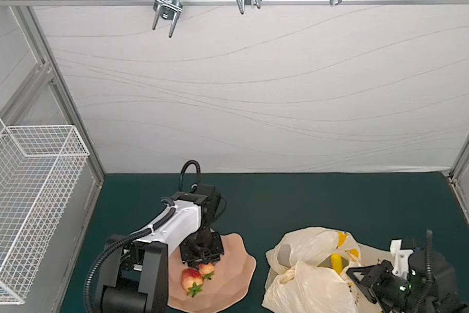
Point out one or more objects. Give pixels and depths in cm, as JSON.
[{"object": "banana print plastic bag", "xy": [310, 283], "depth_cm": 76.4}]
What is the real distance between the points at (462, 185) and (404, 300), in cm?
79.5
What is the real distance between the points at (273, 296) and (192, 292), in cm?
22.9
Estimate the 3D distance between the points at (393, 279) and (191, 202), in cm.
41.5
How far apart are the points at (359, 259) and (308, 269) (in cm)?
11.4
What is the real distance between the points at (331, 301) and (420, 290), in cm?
20.9
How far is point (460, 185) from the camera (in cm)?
128.9
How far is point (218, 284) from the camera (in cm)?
97.8
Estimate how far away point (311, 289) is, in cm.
76.5
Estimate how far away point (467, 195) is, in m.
1.257
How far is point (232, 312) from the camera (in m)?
0.880
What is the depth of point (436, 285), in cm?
58.3
